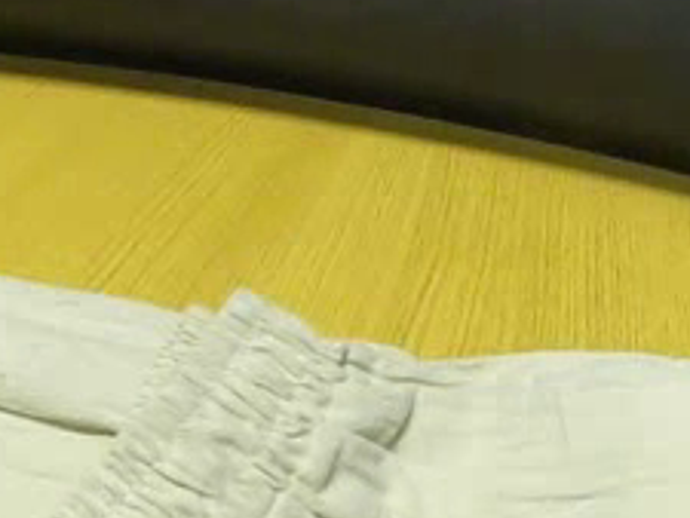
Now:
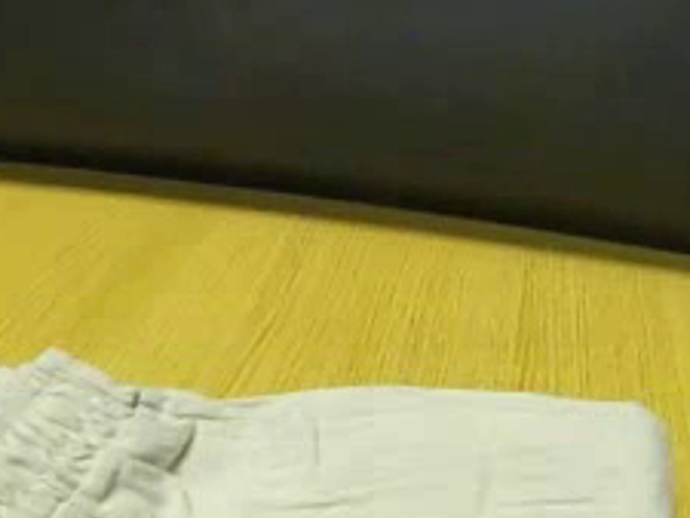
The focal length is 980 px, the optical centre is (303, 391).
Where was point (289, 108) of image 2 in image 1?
[445, 28]
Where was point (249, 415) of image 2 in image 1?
[472, 381]
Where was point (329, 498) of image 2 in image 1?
[581, 489]
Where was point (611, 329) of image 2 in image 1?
out of view
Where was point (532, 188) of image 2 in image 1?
out of view
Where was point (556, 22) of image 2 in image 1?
out of view
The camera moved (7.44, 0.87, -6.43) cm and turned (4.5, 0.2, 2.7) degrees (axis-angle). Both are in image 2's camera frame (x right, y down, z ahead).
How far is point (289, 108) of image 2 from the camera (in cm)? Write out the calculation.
In image 1: (445, 28)
Lens distortion: too large to triangulate
Depth by eye ≈ 57.8 cm
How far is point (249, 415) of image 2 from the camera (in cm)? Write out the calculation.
In image 1: (472, 381)
Lens distortion: small
Without the rotation = (472, 381) rotated by (-4.5, -0.2, -2.7) degrees = (470, 450)
Shift in x = 470 - 249 = 221 px
Pixels from centre = 470 - 303 = 167 px
Depth = (focal length · move right - pixels from centre · move ahead) / shift = (980 · 7.44 - 167 · (-6.43)) / 221 = (7291.2 - (-1073.81)) / 221 = 8365.01 / 221 = 37.9 cm
